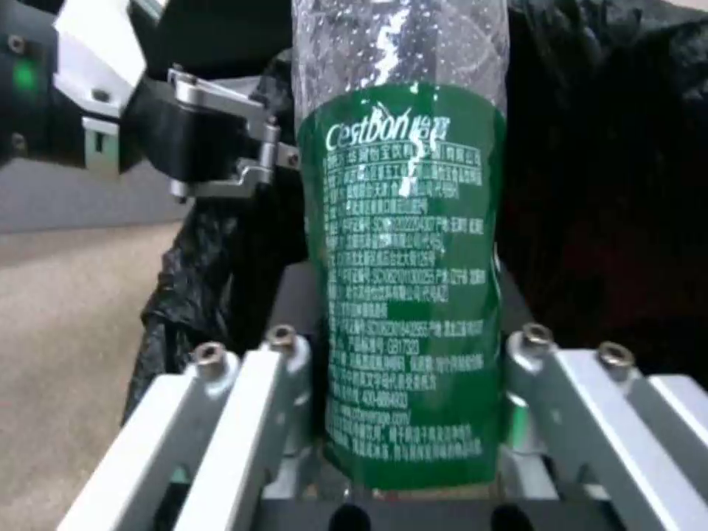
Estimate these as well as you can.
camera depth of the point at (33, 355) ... 51.1 cm
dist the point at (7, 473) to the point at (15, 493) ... 2.7 cm
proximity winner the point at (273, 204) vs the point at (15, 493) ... The point at (273, 204)
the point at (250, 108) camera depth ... 18.9 cm
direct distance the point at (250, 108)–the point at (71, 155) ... 8.4 cm
